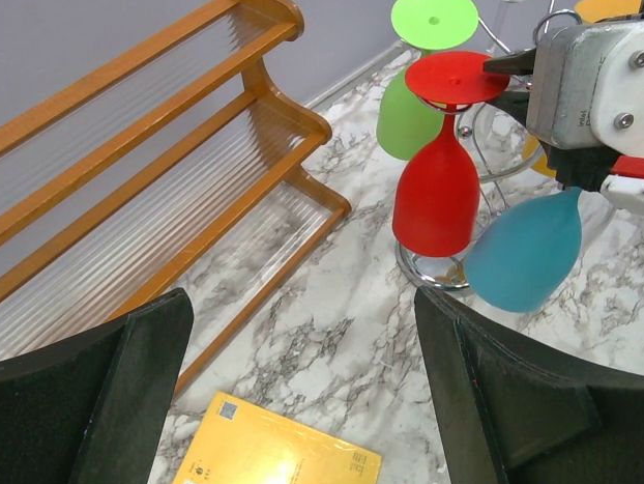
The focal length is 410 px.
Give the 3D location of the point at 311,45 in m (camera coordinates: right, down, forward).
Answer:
(-0.019, -0.347, 0.717)

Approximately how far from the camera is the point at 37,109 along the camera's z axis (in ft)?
1.189

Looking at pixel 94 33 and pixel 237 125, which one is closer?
pixel 94 33

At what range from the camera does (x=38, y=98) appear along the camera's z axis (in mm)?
450

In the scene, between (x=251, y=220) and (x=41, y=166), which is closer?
(x=41, y=166)

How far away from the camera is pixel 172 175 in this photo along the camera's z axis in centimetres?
60.9

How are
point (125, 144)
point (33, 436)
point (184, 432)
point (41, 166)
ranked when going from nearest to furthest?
point (33, 436) → point (125, 144) → point (41, 166) → point (184, 432)

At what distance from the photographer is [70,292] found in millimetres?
518

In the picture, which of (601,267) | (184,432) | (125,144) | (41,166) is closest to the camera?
(125,144)

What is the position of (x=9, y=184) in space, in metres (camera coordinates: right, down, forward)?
(-0.280, -0.051, 0.361)

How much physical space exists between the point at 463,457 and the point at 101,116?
0.428 metres

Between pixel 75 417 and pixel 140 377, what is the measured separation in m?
0.028

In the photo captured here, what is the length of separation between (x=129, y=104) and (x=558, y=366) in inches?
17.72

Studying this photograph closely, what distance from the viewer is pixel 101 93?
38.8 centimetres

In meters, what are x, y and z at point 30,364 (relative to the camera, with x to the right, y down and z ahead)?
(-0.057, 0.024, 0.079)

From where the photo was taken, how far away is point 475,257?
0.392 m

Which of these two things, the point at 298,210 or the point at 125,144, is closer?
the point at 125,144

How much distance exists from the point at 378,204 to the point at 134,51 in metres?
0.407

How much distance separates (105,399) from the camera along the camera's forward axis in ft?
0.291

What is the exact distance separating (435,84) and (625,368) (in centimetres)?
48.3

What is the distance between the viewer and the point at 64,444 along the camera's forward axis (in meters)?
0.075

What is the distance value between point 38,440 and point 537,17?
890mm

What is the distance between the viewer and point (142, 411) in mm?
107
